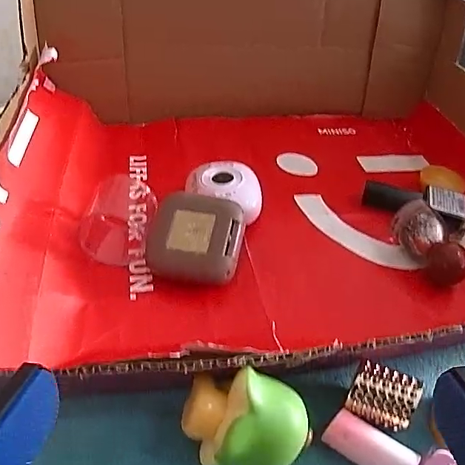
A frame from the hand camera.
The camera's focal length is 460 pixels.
Which of the green toy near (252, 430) or the taupe square compact could the wrist camera touch with a longer straight move?
Answer:
the taupe square compact
Turn the image a quarter turn counterclockwise. Which of the taupe square compact or the green toy would then be further left?
Answer:
the taupe square compact
In a re-render with exponential distance fog, which would show weaker contrast, the green toy or the taupe square compact?
Answer:
the taupe square compact
